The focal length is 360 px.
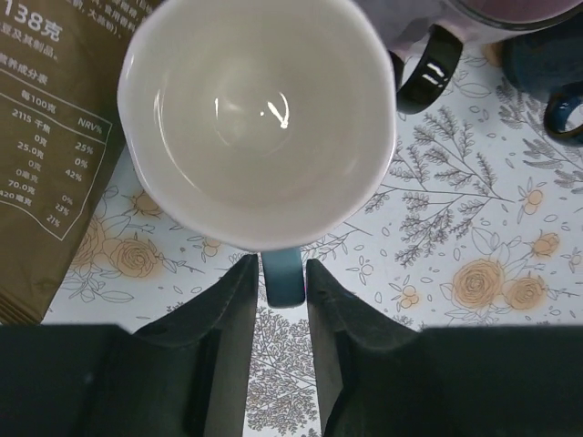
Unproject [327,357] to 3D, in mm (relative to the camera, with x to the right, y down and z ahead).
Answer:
(9, 29, 77)

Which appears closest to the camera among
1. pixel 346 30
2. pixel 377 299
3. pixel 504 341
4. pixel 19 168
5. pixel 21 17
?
pixel 504 341

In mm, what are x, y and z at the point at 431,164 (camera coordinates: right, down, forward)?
(95, -37, 230)

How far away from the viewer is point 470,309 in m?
0.263

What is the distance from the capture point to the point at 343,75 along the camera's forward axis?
109 millimetres

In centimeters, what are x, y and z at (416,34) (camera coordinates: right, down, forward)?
(5.9, -8.4, 15.8)

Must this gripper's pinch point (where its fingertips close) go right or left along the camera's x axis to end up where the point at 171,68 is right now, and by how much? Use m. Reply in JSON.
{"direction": "left", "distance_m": 0.031}

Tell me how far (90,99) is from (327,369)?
13.9 cm

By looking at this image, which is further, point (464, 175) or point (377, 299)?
point (377, 299)

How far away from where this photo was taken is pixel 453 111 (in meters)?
0.222

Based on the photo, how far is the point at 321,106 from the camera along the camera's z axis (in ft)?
0.380

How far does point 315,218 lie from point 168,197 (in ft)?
0.146

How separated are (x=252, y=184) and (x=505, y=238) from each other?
21.3cm

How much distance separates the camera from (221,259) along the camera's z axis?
0.774 ft

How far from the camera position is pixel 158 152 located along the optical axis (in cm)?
10.4

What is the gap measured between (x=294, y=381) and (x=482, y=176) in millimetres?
197

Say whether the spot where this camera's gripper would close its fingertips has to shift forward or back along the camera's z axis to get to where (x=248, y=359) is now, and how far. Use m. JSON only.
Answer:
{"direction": "back", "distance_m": 0.028}

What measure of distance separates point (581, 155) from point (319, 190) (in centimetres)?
22.6

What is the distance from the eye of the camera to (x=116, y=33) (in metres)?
0.146

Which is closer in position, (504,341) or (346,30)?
(504,341)

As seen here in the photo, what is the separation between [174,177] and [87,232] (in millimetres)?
150

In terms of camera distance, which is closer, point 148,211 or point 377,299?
point 148,211

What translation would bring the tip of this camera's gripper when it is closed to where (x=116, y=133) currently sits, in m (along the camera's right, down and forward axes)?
(-0.073, -0.057, 0.008)

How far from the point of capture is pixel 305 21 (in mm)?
103

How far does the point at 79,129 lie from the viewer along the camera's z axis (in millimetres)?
146

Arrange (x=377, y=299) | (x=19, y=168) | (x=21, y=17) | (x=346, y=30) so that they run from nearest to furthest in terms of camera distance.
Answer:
(x=346, y=30), (x=21, y=17), (x=19, y=168), (x=377, y=299)

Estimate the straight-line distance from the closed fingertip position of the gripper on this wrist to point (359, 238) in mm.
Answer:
104
